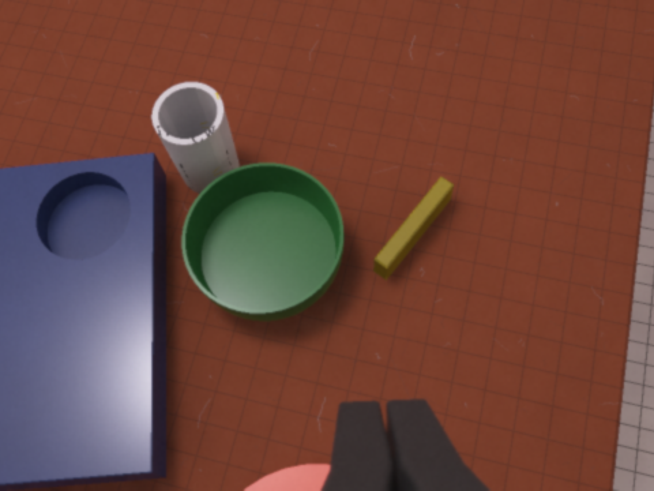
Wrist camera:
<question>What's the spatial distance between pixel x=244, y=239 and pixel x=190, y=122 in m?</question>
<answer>0.062 m</answer>
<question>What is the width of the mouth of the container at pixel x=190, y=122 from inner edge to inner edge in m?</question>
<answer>0.027 m</answer>
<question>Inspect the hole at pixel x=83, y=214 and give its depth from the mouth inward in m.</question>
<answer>0.013 m</answer>
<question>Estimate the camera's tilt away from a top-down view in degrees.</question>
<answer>22°</answer>
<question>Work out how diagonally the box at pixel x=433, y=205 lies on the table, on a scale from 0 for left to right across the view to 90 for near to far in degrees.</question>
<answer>52°</answer>
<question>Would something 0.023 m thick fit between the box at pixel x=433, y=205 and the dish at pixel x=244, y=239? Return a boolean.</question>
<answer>false</answer>
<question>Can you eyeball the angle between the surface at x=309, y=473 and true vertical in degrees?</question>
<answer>90°</answer>
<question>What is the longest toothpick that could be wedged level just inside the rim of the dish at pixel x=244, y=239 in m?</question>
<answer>0.069 m</answer>
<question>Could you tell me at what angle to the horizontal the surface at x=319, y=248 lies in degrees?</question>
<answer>0°</answer>
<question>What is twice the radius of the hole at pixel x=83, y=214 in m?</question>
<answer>0.045 m</answer>
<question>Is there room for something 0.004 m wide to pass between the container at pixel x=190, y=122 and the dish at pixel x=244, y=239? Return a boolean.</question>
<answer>true</answer>
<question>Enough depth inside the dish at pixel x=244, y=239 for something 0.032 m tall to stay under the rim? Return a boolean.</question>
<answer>false</answer>
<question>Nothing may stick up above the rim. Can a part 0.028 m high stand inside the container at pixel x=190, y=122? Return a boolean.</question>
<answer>true</answer>
